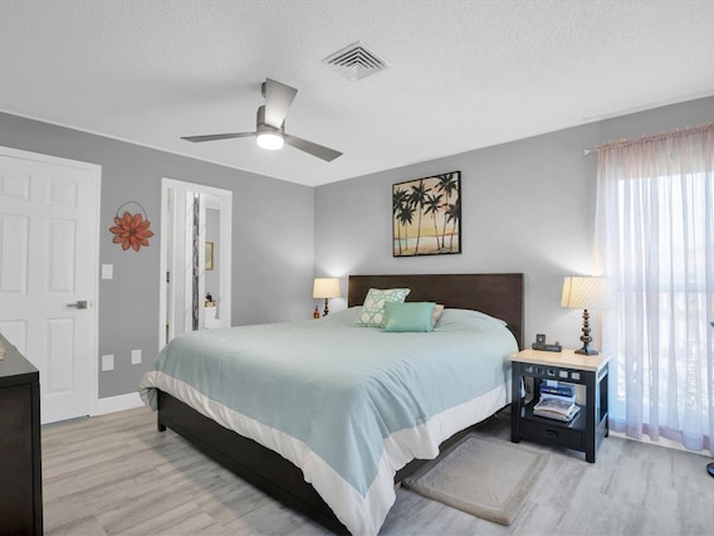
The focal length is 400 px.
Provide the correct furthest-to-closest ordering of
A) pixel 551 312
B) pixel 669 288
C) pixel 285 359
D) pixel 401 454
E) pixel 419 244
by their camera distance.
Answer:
pixel 419 244 → pixel 551 312 → pixel 669 288 → pixel 285 359 → pixel 401 454

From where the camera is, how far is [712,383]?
2.55 metres

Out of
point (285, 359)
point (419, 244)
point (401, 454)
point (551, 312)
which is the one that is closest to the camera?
point (401, 454)

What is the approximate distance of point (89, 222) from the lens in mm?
3536

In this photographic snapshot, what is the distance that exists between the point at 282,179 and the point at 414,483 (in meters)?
3.88

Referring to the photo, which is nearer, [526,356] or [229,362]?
[229,362]

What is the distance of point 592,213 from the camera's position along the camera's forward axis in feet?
10.3

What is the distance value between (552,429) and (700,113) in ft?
7.86

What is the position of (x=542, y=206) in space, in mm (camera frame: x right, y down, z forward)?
(1611, -530, 3433)

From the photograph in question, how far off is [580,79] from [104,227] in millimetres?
3934

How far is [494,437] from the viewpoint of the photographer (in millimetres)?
2972

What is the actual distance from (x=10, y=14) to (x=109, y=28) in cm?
43

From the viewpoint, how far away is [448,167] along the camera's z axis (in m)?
4.06

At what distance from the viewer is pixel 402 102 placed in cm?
285

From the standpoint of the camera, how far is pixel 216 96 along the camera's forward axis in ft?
9.09

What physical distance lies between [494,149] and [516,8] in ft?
6.41

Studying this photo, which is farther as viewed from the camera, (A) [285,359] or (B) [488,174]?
(B) [488,174]

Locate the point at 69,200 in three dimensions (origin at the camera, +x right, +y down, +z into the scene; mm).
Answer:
(-2445, -574, 3434)

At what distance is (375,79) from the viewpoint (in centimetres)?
253

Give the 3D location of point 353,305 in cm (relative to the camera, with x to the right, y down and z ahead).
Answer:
(-4, 45, 481)

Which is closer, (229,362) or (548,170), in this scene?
(229,362)

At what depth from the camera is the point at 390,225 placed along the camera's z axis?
4.57 metres

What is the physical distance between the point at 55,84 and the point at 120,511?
2.65 meters
